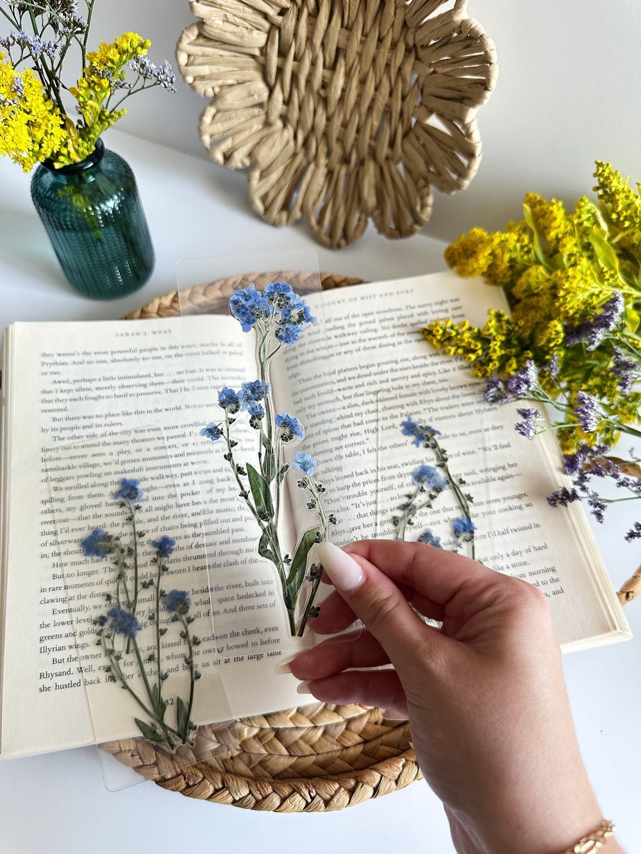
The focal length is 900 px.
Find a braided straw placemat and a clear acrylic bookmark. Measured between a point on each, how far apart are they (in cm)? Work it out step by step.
Braided straw placemat: at (279, 739), depth ≈ 35.3 cm
Clear acrylic bookmark: at (263, 444), depth ≈ 35.8 cm
Difference in the image plane ≈ 11.6 cm
Depth difference = 35.8 - 35.3 = 0.5 cm
Distance = √(difference in the image plane² + depth difference²) = √(11.6² + 0.5²) = 11.6 cm
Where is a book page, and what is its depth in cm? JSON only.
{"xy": [480, 447], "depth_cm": 39.7}
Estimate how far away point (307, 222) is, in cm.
46.3
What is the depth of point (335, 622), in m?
0.349
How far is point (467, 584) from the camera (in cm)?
32.3
